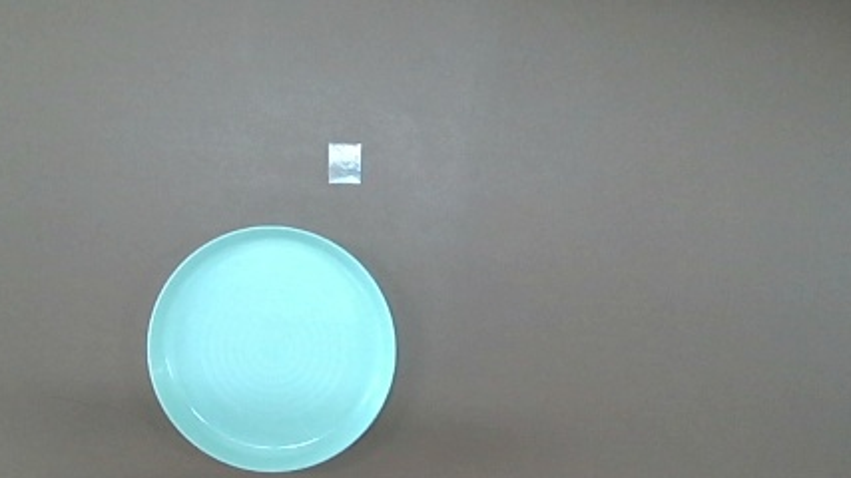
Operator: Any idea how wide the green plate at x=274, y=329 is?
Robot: The physical width of the green plate at x=274, y=329 comes out to 184 millimeters.
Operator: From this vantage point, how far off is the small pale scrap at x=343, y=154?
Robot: The scene depth at the small pale scrap at x=343, y=154 is 573 millimeters.
